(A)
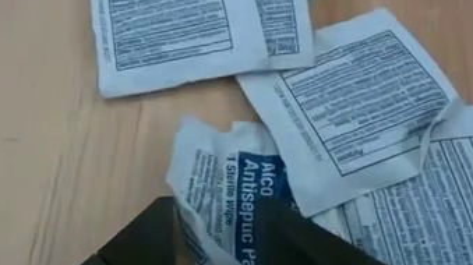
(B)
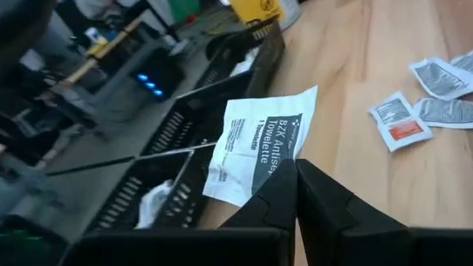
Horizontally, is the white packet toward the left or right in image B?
Right
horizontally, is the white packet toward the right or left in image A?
Right
